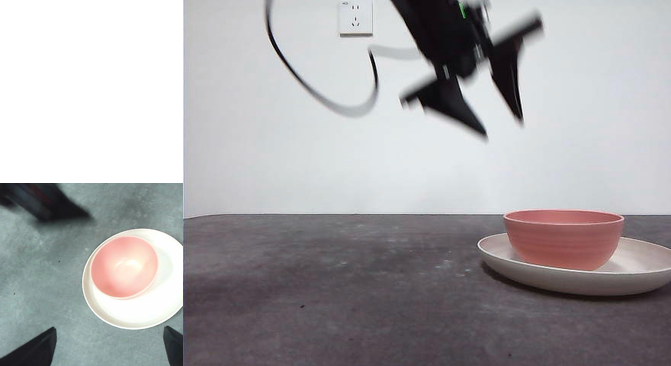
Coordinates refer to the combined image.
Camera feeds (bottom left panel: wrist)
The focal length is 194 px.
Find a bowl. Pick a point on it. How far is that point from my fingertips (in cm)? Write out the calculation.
Where the fingertips would meet: pixel (111, 333), depth ≈ 12.3 cm
Bowl: pixel (124, 267), depth ≈ 40.0 cm
Forward = object depth - fingertip depth = 40.0 - 12.3 = 27.7 cm
Right of the fingertips ≈ 2.8 cm
Down from the fingertips ≈ -6.8 cm
Straight-line distance = √(forward² + right² + down²) = √(27.7² + 2.8² + (-6.8)²) = 28.7 cm
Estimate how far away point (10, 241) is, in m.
0.510
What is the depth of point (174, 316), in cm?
33.5
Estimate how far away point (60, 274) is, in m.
0.429
